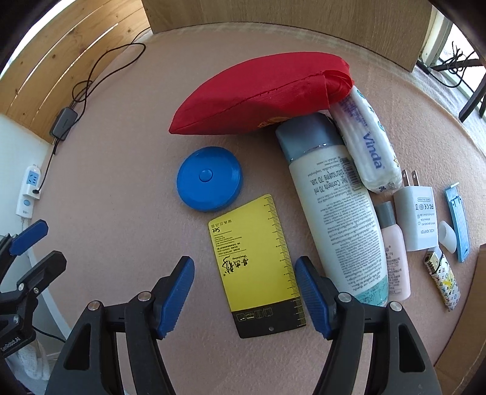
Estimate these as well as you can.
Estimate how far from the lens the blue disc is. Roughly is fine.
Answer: Its depth is about 13 centimeters.
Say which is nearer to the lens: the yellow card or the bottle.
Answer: The nearer one is the bottle.
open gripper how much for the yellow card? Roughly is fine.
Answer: Close to 5 centimeters.
